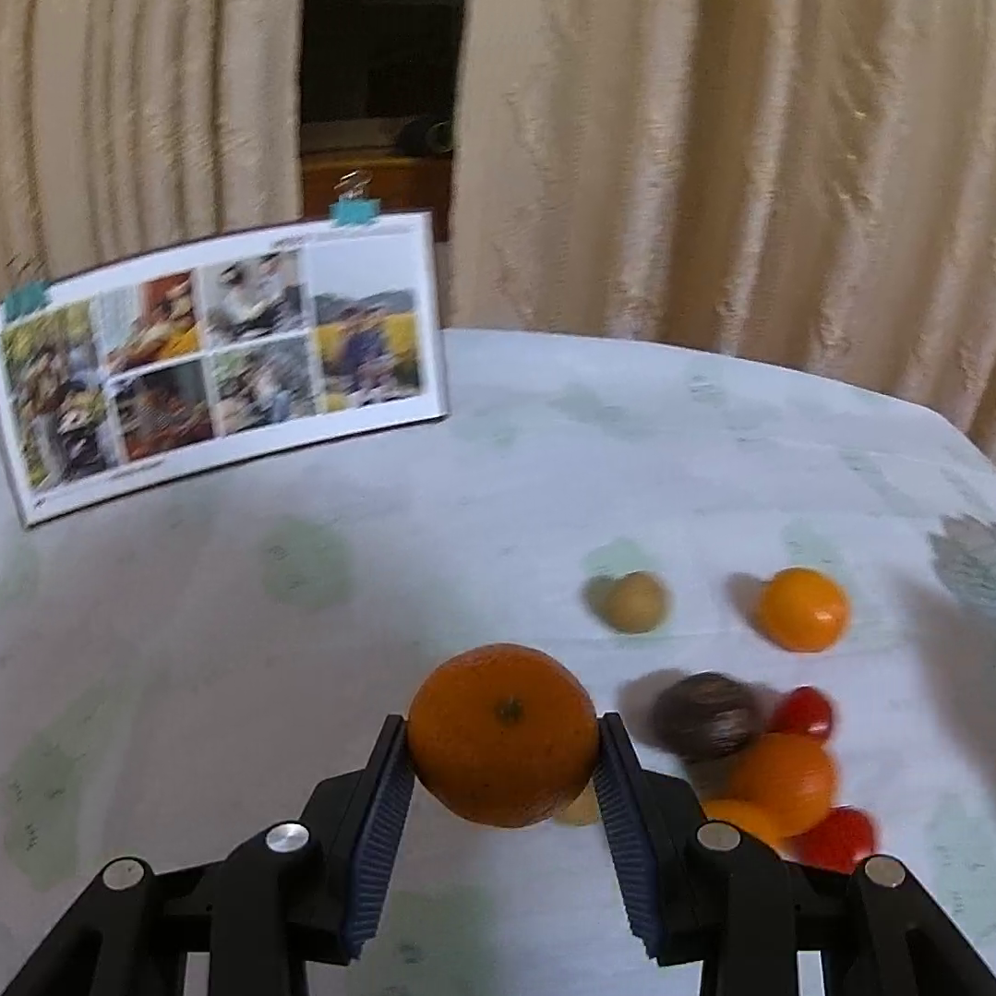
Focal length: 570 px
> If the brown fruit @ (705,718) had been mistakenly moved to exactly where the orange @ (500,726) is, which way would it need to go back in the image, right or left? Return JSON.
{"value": "right"}
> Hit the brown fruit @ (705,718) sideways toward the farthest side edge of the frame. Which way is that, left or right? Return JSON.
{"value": "left"}
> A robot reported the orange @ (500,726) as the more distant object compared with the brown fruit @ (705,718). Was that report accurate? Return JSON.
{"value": "no"}
